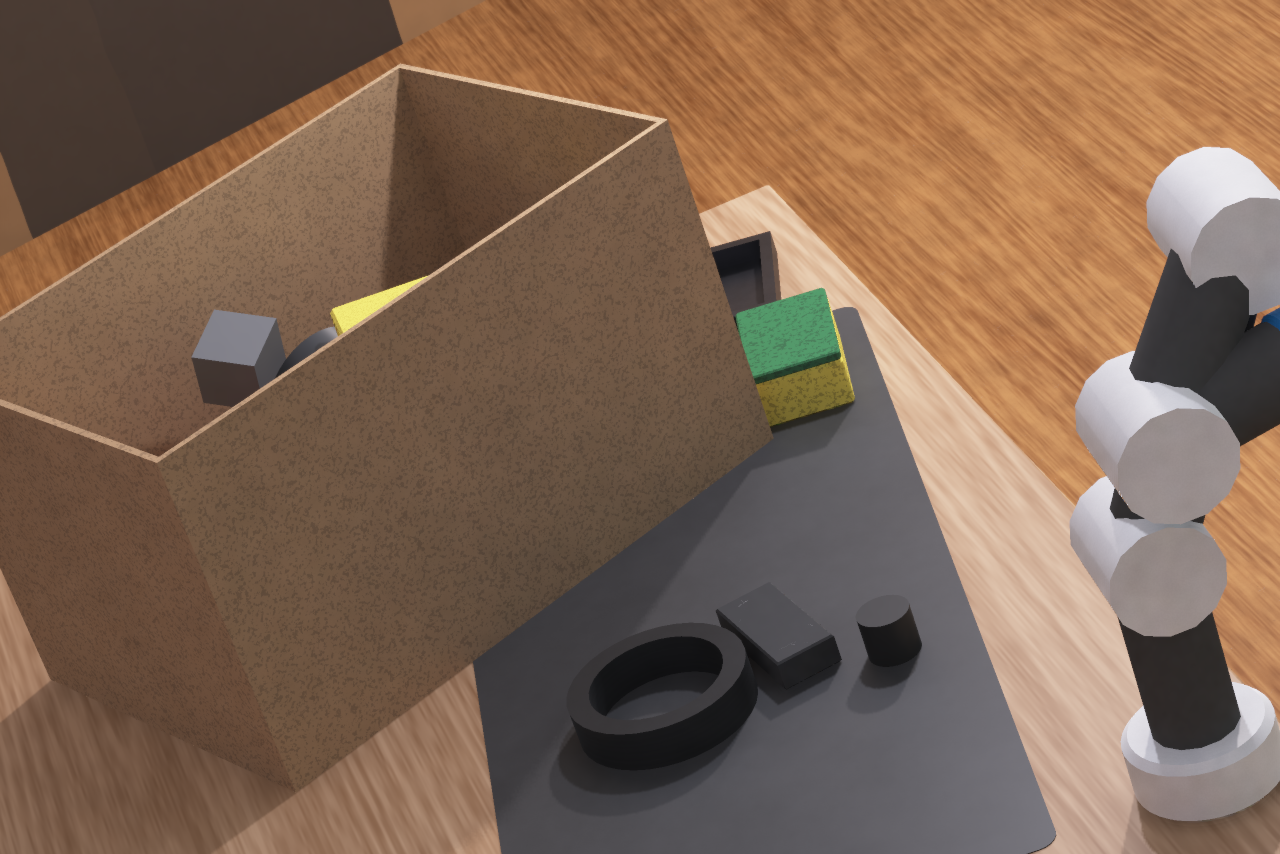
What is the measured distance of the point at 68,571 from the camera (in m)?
2.245

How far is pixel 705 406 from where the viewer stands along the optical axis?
230.9 cm

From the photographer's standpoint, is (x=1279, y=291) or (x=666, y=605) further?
(x=666, y=605)

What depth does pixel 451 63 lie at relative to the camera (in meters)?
4.915

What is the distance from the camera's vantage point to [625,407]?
226.9cm

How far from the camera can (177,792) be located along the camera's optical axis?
7.244 ft

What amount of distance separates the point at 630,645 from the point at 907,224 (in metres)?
2.052

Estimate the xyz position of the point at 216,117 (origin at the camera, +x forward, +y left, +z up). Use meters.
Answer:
(4.915, 0.532, 0.389)

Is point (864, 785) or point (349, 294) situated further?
point (349, 294)

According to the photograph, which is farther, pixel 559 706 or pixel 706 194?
pixel 706 194

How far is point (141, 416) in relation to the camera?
2363mm

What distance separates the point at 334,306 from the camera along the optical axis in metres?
2.440

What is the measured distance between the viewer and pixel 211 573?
6.900 feet

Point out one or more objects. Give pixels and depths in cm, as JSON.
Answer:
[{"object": "cap", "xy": [888, 630], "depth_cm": 208.5}]

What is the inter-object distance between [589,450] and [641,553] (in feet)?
0.232

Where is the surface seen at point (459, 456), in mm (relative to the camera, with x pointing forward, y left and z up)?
(2197, 101, -17)

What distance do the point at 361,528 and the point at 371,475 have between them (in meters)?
0.030

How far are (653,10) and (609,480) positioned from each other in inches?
104.37
